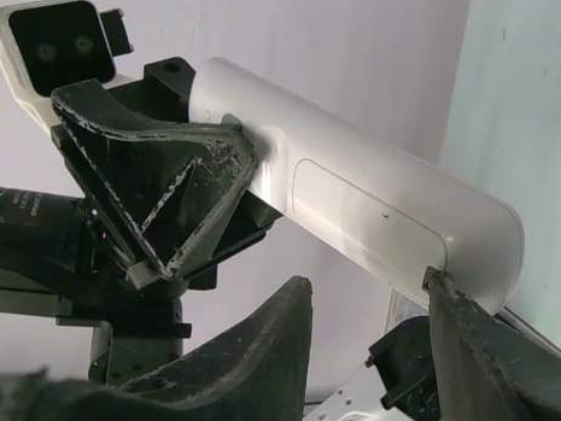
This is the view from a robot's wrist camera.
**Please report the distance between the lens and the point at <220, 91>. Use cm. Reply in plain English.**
In camera coordinates, the point at <220, 91> has a depth of 19.8 centimeters.

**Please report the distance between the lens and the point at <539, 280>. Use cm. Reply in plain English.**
In camera coordinates, the point at <539, 280> has a depth of 46.1 centimeters.

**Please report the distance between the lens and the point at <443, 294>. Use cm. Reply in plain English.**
In camera coordinates, the point at <443, 294> has a depth of 11.9 centimeters.

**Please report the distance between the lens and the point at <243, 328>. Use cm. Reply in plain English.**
In camera coordinates, the point at <243, 328> has a depth of 10.4 centimeters.

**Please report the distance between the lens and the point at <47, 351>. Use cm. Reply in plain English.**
In camera coordinates, the point at <47, 351> has a depth of 71.0 centimeters.

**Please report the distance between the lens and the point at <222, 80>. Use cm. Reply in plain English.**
In camera coordinates, the point at <222, 80> has a depth of 19.9 centimeters.

